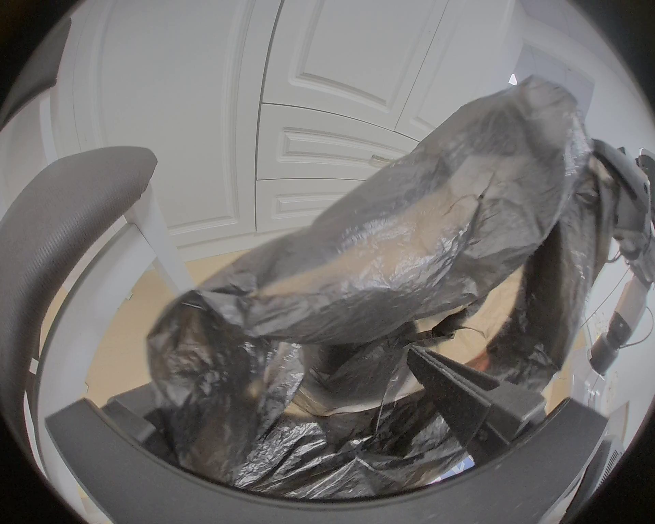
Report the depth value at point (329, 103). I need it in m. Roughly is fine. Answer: It's roughly 0.33 m from the lens.
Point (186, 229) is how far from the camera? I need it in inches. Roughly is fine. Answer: 16 in, roughly.
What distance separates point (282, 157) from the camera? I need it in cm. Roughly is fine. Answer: Roughly 39 cm from the viewpoint.
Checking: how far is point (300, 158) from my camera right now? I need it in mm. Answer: It's 415 mm away.
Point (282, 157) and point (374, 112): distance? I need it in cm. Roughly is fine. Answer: approx 28 cm
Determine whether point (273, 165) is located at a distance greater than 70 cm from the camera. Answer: No
